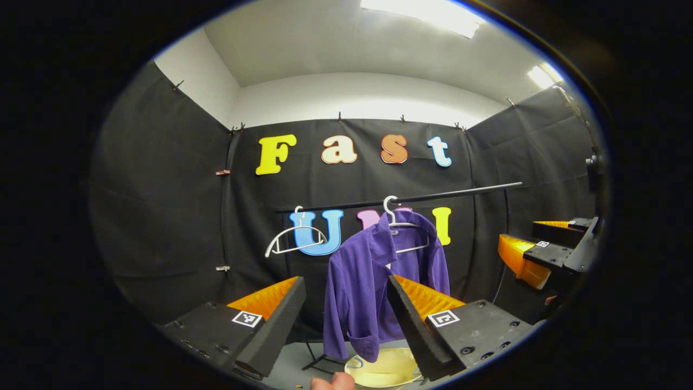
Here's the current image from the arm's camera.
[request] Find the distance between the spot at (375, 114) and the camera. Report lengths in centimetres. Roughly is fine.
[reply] 125 centimetres.
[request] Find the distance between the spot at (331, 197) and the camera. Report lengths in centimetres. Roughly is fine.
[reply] 108 centimetres.
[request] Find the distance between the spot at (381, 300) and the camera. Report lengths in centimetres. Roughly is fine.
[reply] 45 centimetres.
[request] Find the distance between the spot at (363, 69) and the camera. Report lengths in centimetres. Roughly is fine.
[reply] 154 centimetres.
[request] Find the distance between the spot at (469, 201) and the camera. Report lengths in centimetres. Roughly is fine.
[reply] 112 centimetres.
